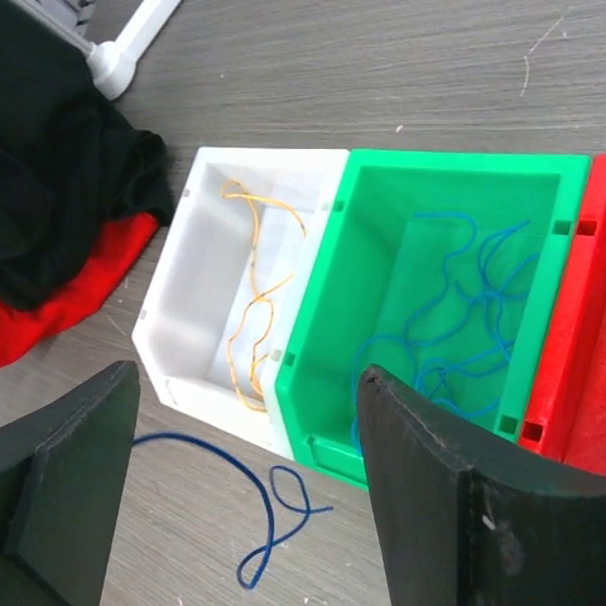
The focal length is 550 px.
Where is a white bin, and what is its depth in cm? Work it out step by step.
Position in the image: (200, 296)
Edge pixels: (206, 421), (258, 150)
Size in the image = √((258 - 206)² + (421 - 150)²) = 276 px
True size ≈ 18.2 cm
Distance from the camera = focal length · true size / size in the image = 550 · 18.2 / 276 = 36.3 cm
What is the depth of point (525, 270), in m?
0.311
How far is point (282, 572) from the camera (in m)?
0.347
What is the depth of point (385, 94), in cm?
40.1
